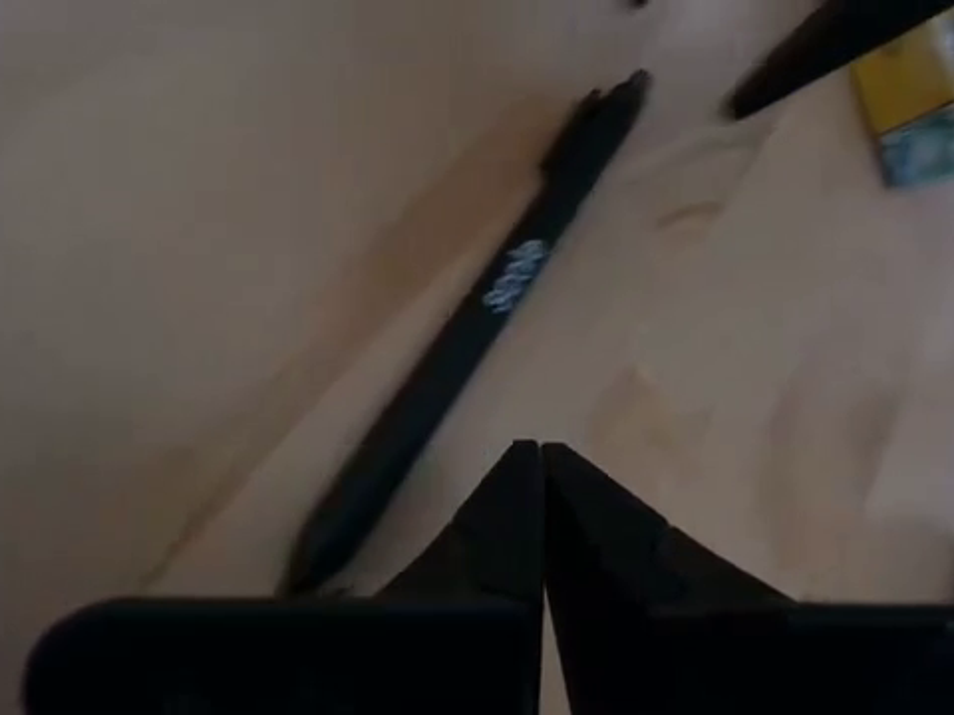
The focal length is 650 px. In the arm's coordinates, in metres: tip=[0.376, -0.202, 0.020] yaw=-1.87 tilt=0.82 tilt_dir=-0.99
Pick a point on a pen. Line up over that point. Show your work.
Pen: at (481, 326)
Spot straight below the gripper: (473, 482)
Gap right in the picture ≈ 0.000 m
Gap up in the picture ≈ 0.031 m
Picture right, in the arm's axes = (cos(yaw), sin(yaw)) = (cos(-1.87), sin(-1.87)) = (-0.295, -0.956)
Picture up, in the arm's axes = (-sin(yaw), cos(yaw)) = (0.956, -0.295)
Move = gap right × picture right + gap up × picture up = 0.000 × (-0.295, -0.956) + 0.031 × (0.956, -0.295) = (0.030, -0.009) m
New position = tip + move = (0.376, -0.202) + (0.030, -0.009) = (0.406, -0.211) m
Length of the move = √(0.030² + (-0.009)²) = 0.031 m
Already lined up (within 0.02 m)? 0.031 ≥ 0.02, so no
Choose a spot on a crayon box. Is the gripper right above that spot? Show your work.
Crayon box: at (929, 80)
Spot straight below the gripper: (473, 482)
Gap right in the picture ≈ 0.153 m
Gap up in the picture ≈ 0.134 m
Picture right, in the arm's axes = (cos(yaw), sin(yaw)) = (cos(-1.87), sin(-1.87)) = (-0.295, -0.956)
Picture up, in the arm's axes = (-sin(yaw), cos(yaw)) = (0.956, -0.295)
Move = gap right × picture right + gap up × picture up = 0.153 × (-0.295, -0.956) + 0.134 × (0.956, -0.295) = (0.083, -0.186) m
New position = tip + move = (0.376, -0.202) + (0.083, -0.186) = (0.459, -0.388) m
Length of the move = √(0.083² + (-0.186)²) = 0.204 m
Lined up (within 0.02 m)? 0.204 ≥ 0.02, so no
